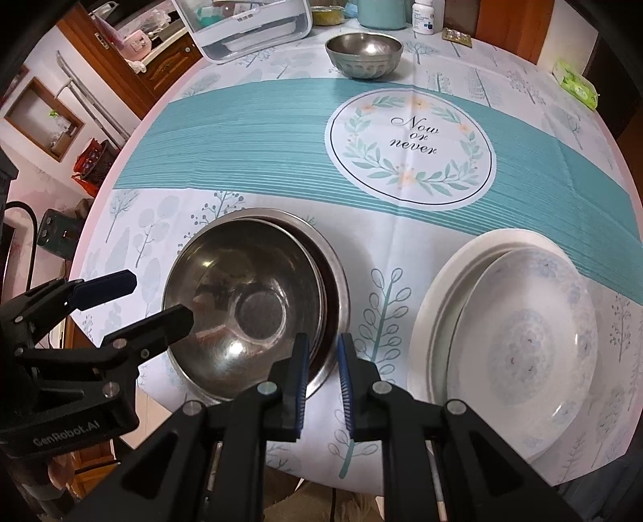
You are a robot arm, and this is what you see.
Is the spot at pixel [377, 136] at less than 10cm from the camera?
Nope.

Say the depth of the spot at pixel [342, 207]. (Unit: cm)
Around 22.3cm.

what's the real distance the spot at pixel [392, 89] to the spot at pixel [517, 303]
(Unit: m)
Around 0.306m.

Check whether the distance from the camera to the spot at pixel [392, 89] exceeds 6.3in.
Yep.

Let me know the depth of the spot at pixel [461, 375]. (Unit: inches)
Around 6.4in.

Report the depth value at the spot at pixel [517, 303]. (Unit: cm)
Around 16.0cm.

